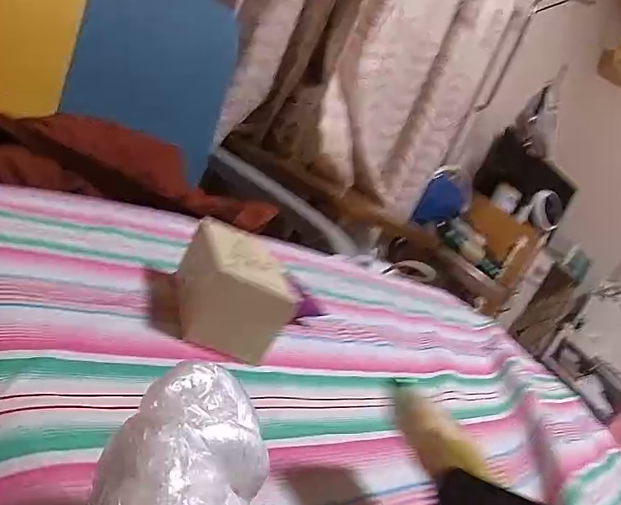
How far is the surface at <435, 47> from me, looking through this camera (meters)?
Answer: About 1.639 meters
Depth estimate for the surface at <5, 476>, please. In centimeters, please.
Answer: About 13.6 centimeters
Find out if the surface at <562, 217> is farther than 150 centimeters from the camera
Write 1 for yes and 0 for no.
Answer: 1
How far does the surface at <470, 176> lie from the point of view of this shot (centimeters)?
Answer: About 247.2 centimeters
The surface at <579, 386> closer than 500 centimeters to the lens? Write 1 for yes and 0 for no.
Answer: 1
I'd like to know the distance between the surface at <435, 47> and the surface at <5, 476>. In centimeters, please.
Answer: About 178.3 centimeters
